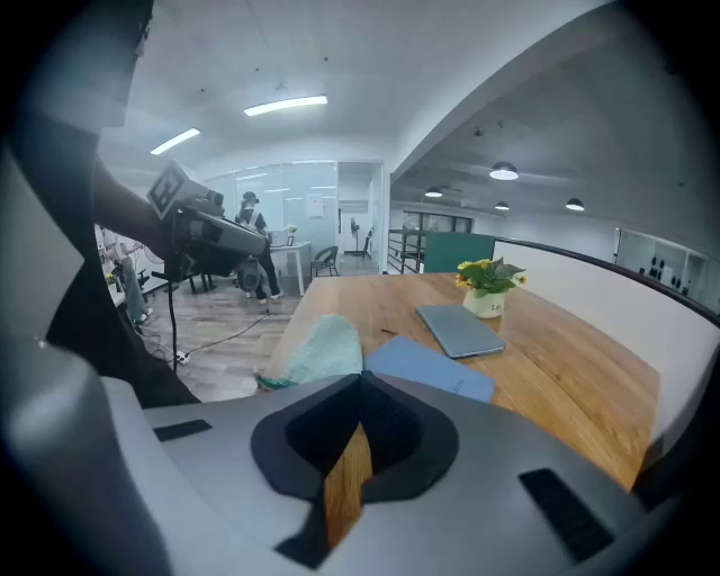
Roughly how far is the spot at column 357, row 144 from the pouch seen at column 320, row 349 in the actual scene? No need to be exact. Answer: About 362 cm.
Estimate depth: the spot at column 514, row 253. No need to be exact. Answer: About 68 cm.
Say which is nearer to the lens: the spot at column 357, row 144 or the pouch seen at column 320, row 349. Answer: The pouch seen at column 320, row 349.
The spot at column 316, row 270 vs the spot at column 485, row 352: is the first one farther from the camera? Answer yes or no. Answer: Yes.
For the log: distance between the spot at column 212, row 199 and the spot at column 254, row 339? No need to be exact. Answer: About 190 cm.
